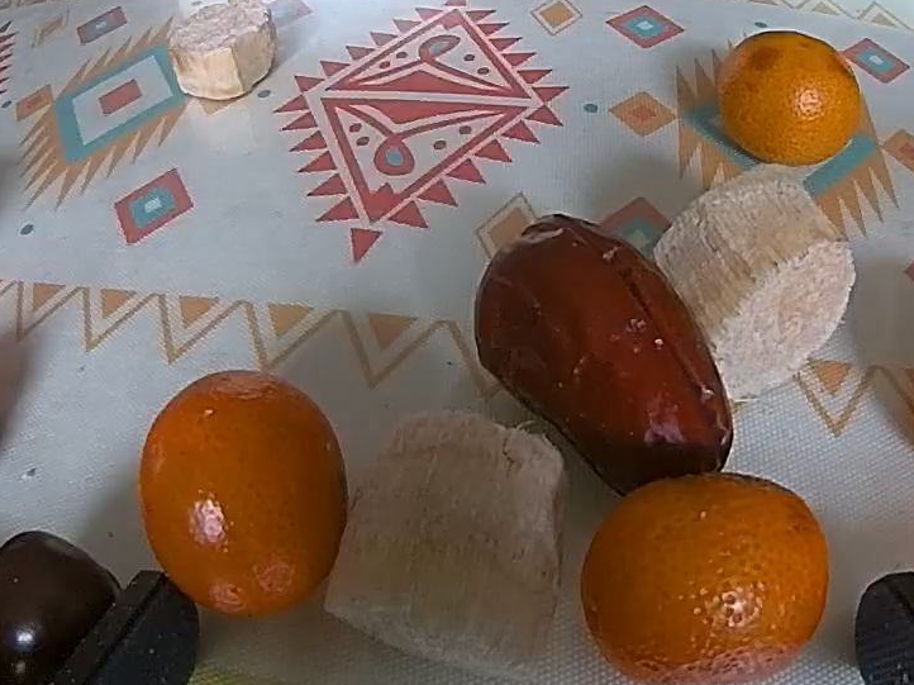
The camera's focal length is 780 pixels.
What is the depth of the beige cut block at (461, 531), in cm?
9.9
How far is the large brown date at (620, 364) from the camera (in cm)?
11.4
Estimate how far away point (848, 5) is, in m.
0.219
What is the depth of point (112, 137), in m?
0.180
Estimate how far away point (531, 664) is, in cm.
9.1
